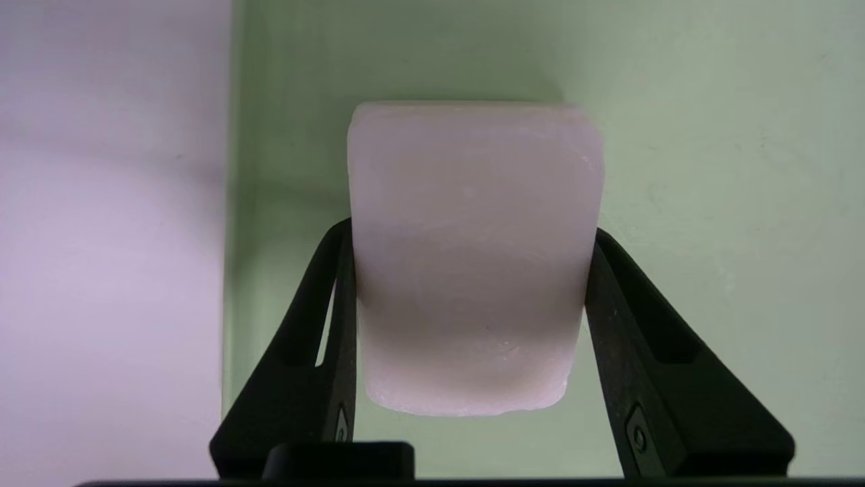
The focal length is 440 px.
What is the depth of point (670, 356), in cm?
8.7
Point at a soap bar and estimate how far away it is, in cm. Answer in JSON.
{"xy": [476, 174], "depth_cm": 10.3}
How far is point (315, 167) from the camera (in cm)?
12.7
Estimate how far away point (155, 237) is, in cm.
13.6
